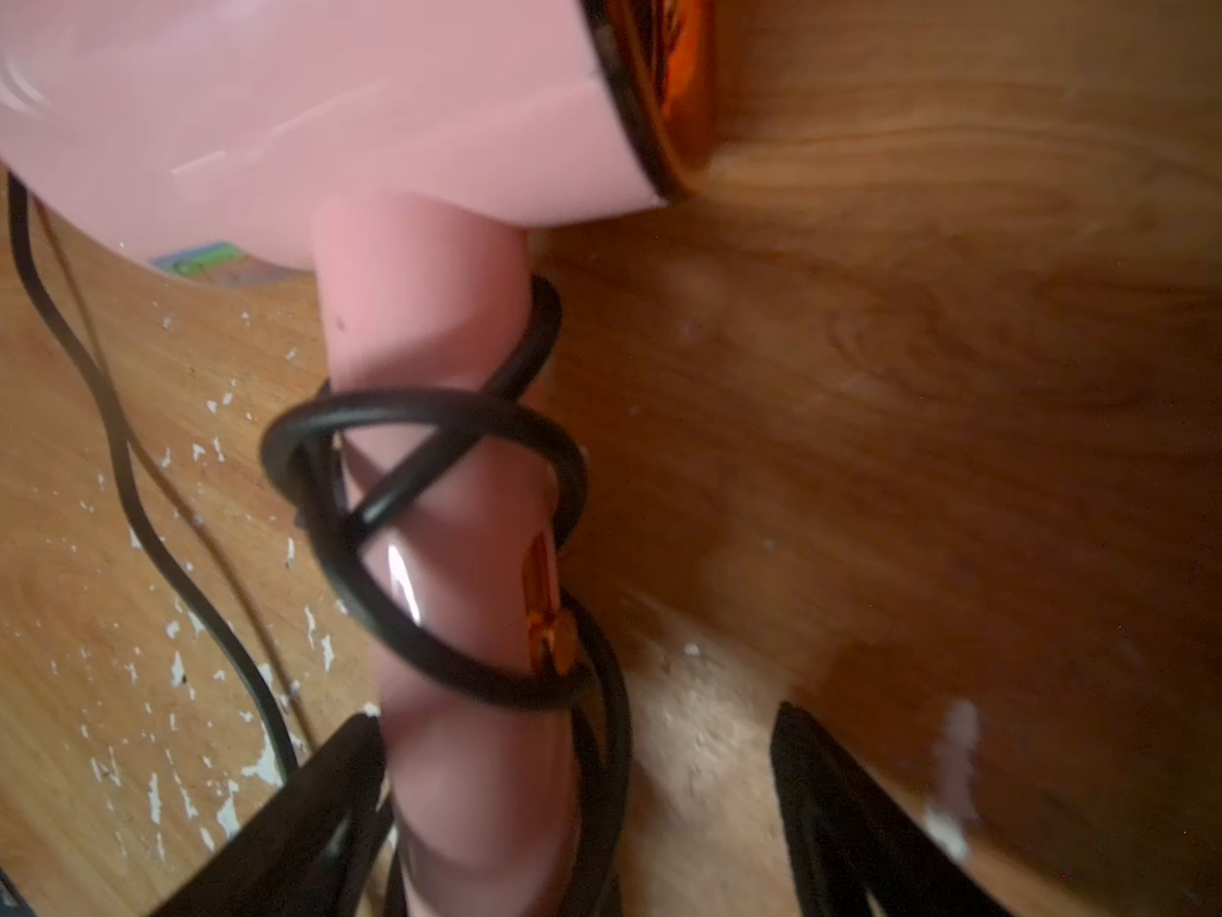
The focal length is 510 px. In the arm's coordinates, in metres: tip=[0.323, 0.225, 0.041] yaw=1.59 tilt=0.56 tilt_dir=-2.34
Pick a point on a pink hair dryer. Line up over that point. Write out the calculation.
Pink hair dryer: at (359, 141)
Spot straight below the gripper: (583, 739)
Error right in the picture ≈ -0.017 m
Error up in the picture ≈ 0.089 m
Picture right, in the arm's axes = (cos(yaw), sin(yaw)) = (cos(1.59), sin(1.59)) = (-0.019, 1.000)
Picture up, in the arm's axes = (-sin(yaw), cos(yaw)) = (-1.000, -0.019)
Move = error right * picture right + error up * picture up = -0.017 * (-0.019, 1.000) + 0.089 * (-1.000, -0.019) = (-0.089, -0.019) m
Target = tip + move = (0.323, 0.225) + (-0.089, -0.019) = (0.234, 0.206) m
Length of the move = sqrt((-0.089)^2 + (-0.019)^2) = 0.091 m
Lined up already (within 0.02 m)? 0.091 >= 0.02, so no
